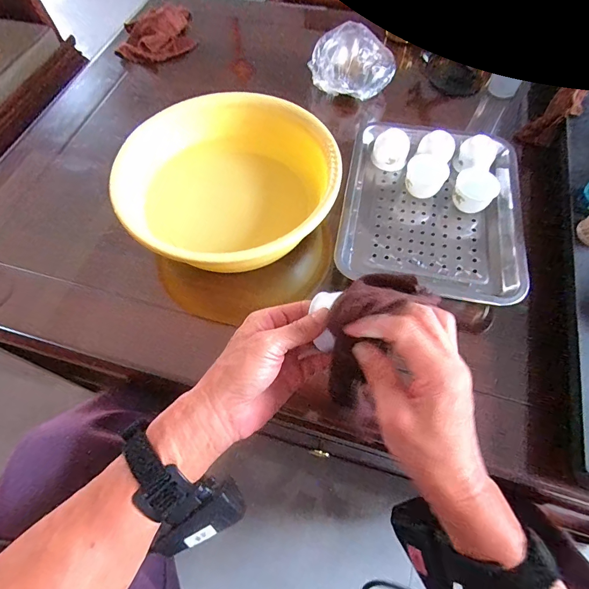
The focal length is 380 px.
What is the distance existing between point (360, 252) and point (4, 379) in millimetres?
1488

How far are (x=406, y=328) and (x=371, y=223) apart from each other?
29.0 cm

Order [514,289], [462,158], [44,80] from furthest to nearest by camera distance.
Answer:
[44,80] > [462,158] > [514,289]

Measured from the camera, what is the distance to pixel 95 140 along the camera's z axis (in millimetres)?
652

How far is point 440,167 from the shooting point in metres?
0.53

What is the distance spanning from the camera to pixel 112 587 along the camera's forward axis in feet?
0.88

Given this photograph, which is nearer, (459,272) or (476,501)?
(476,501)

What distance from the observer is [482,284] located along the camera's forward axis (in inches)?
18.79

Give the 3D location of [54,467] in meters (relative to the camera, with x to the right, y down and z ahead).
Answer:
(-0.213, 0.153, 0.333)

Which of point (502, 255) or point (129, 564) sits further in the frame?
point (502, 255)

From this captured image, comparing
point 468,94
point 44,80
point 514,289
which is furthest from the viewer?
point 44,80

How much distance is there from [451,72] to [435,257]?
451 mm

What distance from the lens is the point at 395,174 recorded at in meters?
0.57

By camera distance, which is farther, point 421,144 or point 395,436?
point 421,144

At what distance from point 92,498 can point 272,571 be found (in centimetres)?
71.1

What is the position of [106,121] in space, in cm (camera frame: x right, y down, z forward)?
(-33.7, -31.0, 67.5)

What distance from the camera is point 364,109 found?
70.6 cm

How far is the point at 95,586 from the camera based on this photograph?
260 mm

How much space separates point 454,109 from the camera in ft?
2.46

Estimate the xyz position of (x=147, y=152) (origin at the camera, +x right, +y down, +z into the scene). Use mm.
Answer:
(-204, -196, 521)

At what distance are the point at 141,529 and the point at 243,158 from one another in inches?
18.53

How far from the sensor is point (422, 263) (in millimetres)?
497

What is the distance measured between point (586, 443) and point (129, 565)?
42.2 centimetres
